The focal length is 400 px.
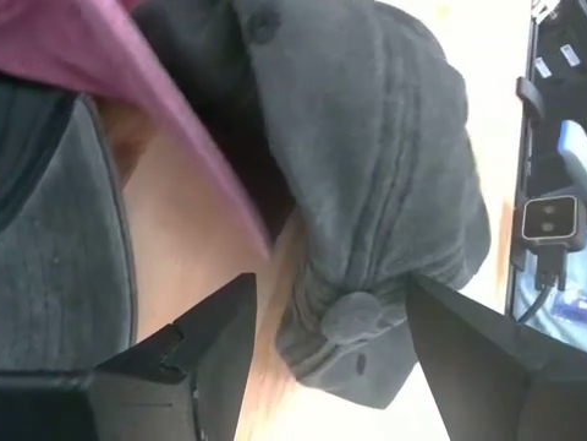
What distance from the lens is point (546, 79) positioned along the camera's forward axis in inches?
26.48

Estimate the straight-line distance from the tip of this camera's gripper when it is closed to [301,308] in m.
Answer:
0.028

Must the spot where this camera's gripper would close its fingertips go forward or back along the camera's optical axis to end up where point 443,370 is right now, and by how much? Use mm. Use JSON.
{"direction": "back", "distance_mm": 25}

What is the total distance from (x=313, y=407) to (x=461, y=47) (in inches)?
13.49

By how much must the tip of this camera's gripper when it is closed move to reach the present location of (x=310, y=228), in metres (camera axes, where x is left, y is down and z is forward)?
(0.007, -0.018, -0.003)

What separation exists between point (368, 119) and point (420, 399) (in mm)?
226

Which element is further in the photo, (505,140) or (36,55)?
(505,140)

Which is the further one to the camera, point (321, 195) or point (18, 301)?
point (18, 301)

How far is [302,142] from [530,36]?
1.726 feet

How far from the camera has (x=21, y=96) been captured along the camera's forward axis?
13.5 centimetres

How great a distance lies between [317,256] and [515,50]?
1.529 ft

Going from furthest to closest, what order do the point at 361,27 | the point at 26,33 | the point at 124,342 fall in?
the point at 124,342 → the point at 26,33 → the point at 361,27

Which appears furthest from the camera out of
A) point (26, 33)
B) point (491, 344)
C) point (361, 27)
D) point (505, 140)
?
point (505, 140)

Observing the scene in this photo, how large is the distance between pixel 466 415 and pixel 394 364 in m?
0.110

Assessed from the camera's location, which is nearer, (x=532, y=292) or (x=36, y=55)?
(x=36, y=55)

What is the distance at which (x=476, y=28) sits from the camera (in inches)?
15.64

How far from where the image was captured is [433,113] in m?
0.103

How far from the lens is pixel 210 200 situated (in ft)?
0.631

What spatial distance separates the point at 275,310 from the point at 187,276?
0.050 meters

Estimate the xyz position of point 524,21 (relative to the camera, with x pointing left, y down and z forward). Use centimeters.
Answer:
(-28.3, -24.4, 47.9)

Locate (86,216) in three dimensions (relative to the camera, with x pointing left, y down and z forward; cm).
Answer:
(7.4, -0.1, 14.1)

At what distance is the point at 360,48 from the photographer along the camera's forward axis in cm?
9.3

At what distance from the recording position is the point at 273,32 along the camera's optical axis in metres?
0.089

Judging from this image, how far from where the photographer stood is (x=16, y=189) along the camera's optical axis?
13.5cm

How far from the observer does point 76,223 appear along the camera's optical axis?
14.0cm

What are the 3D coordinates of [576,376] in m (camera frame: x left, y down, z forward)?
(-0.041, 0.022, 0.056)

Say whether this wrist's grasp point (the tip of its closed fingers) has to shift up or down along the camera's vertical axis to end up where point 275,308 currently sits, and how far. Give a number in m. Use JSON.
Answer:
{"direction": "down", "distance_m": 0.025}
